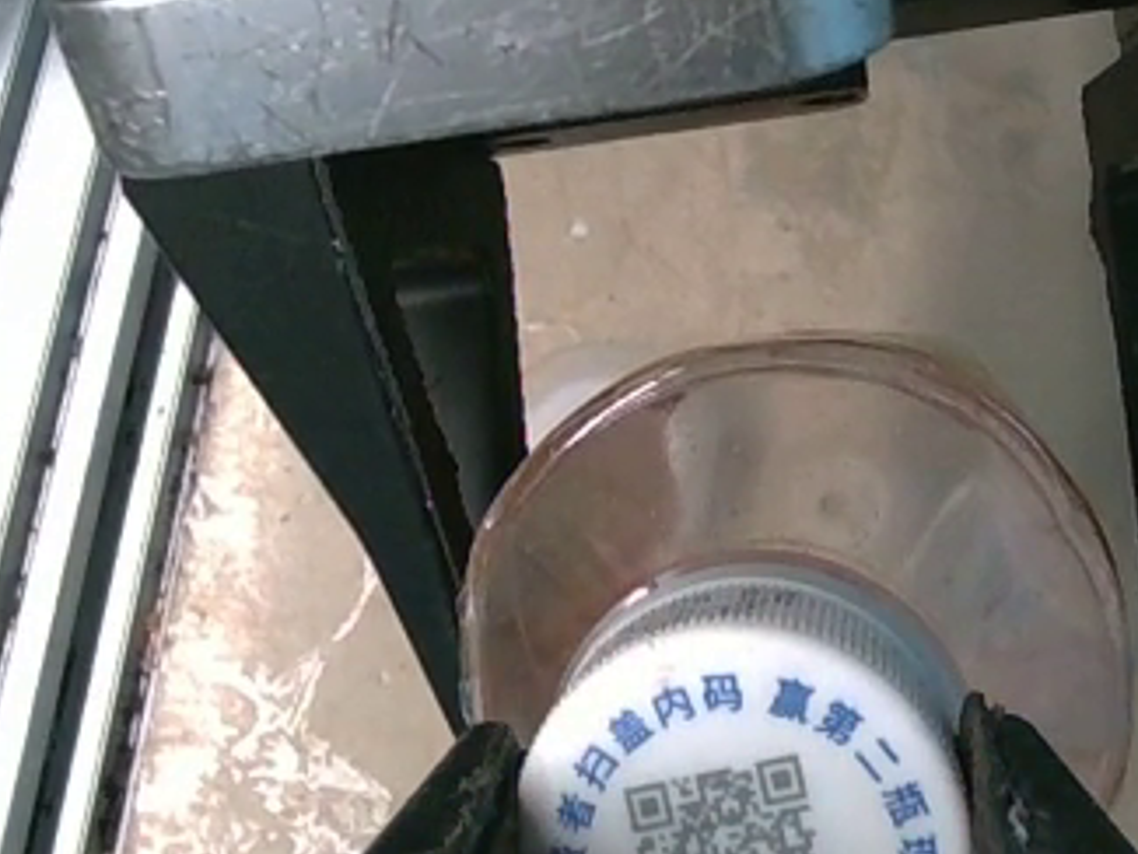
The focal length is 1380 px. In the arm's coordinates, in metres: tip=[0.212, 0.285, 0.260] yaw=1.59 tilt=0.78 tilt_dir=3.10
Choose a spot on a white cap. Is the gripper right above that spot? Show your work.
White cap: pixel (740, 792)
Where the gripper would land: (750, 788)
Offset right in the image ~ -0.001 m
Offset up in the image ~ 0.000 m
Image right, in the arm's axes = (cos(yaw), sin(yaw)) = (cos(1.59), sin(1.59)) = (-0.019, 1.000)
Image up, in the arm's axes = (-sin(yaw), cos(yaw)) = (-1.000, -0.019)
Move = offset right * image right + offset up * image up = -0.001 * (-0.019, 1.000) + 0.000 * (-1.000, -0.019) = (0.000, -0.001) m
New position = tip + move = (0.212, 0.285) + (0.000, -0.001) = (0.212, 0.284) m
Length of the move = sqrt(0.000**2 + (-0.001)**2) = 0.001 m
Lined up (within 0.02 m)? 0.001 < 0.02, so yes
